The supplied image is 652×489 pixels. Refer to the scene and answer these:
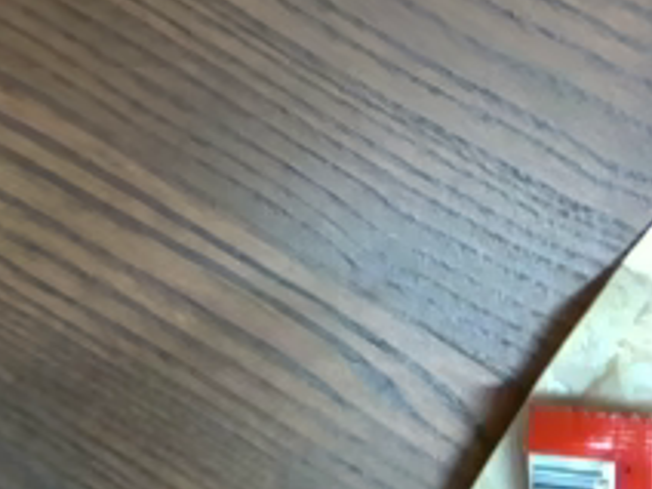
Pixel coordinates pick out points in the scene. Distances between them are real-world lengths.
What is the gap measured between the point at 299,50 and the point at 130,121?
4.0cm

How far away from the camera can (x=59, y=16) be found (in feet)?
0.714

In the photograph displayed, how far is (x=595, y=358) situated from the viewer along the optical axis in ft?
0.741

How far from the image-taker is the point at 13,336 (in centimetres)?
21.7

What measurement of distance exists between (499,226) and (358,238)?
0.100 feet

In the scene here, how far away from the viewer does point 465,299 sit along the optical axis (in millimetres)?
231

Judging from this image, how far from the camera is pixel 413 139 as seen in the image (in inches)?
9.03

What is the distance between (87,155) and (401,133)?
6.9 cm

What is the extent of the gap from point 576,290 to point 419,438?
0.047 meters

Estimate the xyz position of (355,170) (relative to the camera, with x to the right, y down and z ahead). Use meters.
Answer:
(0.005, -0.016, 0.228)

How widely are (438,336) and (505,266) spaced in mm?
21

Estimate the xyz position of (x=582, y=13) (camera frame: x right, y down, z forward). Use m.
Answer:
(0.053, -0.049, 0.235)

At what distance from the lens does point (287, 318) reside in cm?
22.6

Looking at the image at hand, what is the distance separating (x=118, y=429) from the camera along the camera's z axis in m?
0.220

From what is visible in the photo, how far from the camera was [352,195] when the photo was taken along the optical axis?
0.747 ft

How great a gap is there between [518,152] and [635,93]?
27mm

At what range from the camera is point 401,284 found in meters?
0.229

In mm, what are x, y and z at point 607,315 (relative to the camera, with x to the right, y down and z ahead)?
(58, 16, 229)
